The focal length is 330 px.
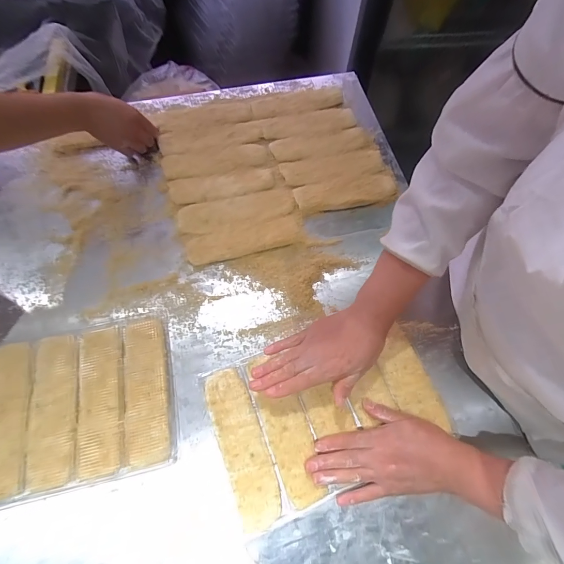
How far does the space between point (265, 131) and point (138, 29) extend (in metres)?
0.539

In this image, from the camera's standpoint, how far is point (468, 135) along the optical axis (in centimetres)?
29.5

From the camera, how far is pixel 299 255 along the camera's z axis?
1.781 ft

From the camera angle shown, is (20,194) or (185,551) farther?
(20,194)

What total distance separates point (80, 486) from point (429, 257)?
496 millimetres

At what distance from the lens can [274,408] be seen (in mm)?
445

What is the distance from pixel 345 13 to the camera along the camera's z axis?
99.8cm

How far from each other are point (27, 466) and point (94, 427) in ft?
0.282

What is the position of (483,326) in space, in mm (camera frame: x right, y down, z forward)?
(221, 49, 360)

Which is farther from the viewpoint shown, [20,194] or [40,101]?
[20,194]

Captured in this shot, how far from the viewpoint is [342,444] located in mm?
419

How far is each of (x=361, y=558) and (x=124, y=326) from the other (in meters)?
0.429

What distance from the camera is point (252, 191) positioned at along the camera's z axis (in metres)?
0.581

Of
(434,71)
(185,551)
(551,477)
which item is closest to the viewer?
(551,477)

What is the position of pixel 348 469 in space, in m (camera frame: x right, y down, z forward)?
(0.082, 0.231, 0.408)

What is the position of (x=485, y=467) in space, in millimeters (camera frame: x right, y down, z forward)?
(223, 203, 362)

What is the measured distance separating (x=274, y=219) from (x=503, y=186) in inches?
13.23

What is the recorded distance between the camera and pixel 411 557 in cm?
39.6

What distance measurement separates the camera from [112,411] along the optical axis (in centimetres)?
43.6

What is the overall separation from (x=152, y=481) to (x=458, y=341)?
46.7 centimetres

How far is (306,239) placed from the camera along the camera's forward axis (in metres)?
0.556

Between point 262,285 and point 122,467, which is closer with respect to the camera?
point 122,467

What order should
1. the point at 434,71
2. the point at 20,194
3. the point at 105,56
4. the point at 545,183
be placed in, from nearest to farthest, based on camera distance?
the point at 545,183, the point at 20,194, the point at 105,56, the point at 434,71
